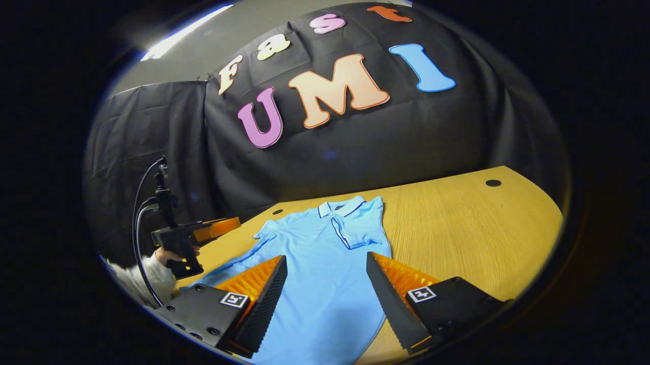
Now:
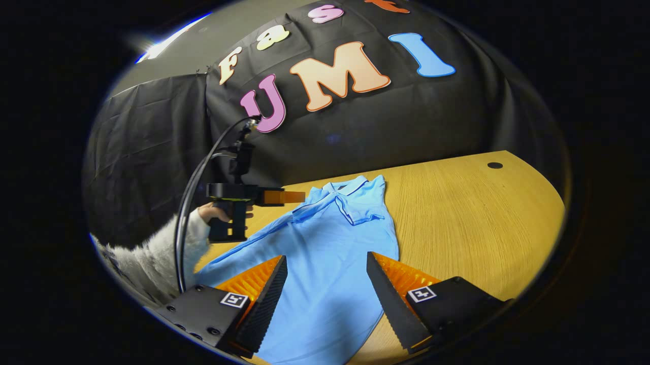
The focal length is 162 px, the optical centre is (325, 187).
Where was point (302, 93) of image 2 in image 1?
[300, 108]
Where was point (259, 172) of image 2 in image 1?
[254, 188]
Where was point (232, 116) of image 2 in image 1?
[229, 129]
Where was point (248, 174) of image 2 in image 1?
[244, 189]
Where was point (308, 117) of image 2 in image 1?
[305, 134]
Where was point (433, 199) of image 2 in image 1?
[431, 221]
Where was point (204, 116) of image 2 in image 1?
[201, 127]
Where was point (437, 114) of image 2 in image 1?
[436, 131]
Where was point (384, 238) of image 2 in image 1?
hidden
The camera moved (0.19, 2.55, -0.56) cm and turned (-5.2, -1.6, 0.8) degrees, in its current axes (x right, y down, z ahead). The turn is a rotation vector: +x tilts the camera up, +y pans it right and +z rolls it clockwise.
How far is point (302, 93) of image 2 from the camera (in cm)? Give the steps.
Same point in image 1: (300, 108)
Lens distortion: too large to triangulate
Depth by eye ≈ 58.1 cm
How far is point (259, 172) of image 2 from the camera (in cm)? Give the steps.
Same point in image 1: (254, 188)
Lens distortion: small
Corrected for the turn = (254, 188) rotated by (5.2, 1.6, -0.8) degrees = (259, 174)
Shift in y = 174 - 172 = 2 px, too small to triangulate
Depth by eye ≈ 88.7 cm
